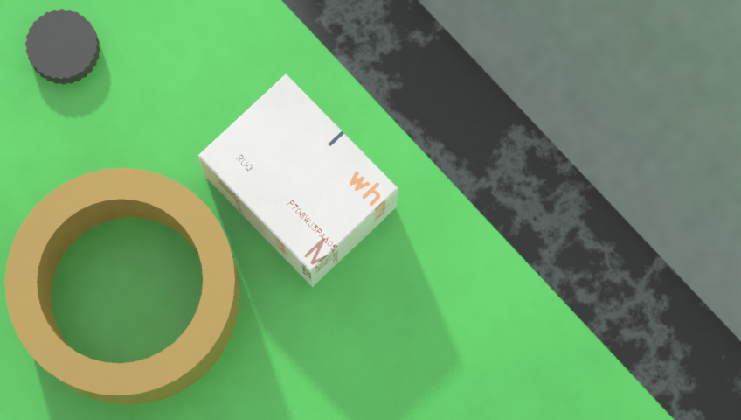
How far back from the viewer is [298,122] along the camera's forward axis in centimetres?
99.2

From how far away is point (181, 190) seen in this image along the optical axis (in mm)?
988

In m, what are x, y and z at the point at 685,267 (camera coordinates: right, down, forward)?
(0.286, 0.052, 1.947)

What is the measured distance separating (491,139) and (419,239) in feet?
3.236

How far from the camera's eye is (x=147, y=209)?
100.6 centimetres

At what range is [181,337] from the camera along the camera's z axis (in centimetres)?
97.6

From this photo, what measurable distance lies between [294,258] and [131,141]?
0.358 feet

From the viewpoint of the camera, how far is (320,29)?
203.0 centimetres

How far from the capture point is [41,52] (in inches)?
40.80

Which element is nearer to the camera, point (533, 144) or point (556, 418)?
point (556, 418)

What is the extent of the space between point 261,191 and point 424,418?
0.136 m

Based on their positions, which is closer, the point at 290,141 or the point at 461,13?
the point at 290,141

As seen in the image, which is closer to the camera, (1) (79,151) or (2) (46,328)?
(2) (46,328)

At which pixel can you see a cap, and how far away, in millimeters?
[62, 46], 1037 millimeters

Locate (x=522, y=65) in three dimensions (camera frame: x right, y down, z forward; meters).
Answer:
(0.135, -0.128, 1.890)

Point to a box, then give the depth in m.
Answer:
[299, 180], 0.987 m

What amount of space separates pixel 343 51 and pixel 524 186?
214 millimetres

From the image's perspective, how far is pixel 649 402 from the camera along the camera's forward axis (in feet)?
3.349

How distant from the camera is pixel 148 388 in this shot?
972mm
